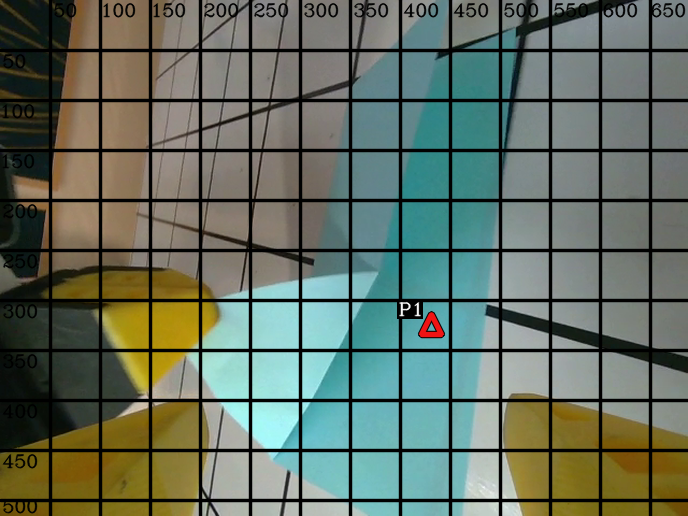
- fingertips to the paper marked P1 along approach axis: 7.3 cm
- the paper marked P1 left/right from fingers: 3.3 cm to the right
